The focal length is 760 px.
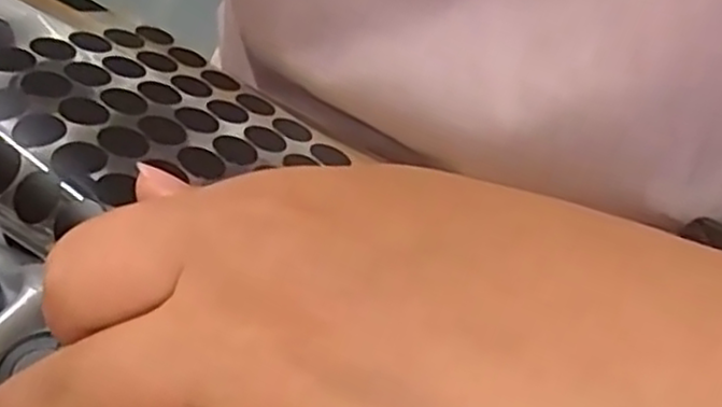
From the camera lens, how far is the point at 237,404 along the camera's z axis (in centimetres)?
12.0

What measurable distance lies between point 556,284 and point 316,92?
16.5cm

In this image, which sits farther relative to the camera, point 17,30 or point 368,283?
point 17,30

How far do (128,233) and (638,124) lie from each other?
14.6 cm

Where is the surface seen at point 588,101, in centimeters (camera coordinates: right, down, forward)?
(6.3, -2.8, 21.8)

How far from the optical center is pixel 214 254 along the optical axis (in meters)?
0.128

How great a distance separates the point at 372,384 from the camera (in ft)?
0.383

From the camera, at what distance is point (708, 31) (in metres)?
0.194

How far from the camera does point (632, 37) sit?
0.676 feet

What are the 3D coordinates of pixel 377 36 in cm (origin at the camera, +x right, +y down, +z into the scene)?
(0.5, -5.5, 25.1)

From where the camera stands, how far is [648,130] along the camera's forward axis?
217 mm

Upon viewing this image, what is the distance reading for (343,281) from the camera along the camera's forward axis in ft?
0.404

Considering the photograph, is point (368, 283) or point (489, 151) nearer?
point (368, 283)

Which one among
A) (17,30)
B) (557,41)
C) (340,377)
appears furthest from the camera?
(17,30)

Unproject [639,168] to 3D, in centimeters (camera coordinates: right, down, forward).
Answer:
(7.9, -1.0, 22.6)

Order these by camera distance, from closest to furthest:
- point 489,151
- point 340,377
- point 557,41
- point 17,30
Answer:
point 340,377
point 557,41
point 489,151
point 17,30

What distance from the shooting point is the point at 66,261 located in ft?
0.451

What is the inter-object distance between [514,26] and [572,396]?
0.441 feet

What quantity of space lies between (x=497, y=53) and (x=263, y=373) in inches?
5.69

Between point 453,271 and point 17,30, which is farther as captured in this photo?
point 17,30

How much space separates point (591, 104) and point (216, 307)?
136 mm

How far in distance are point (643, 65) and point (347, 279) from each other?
0.402 ft

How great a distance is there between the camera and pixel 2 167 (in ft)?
0.780
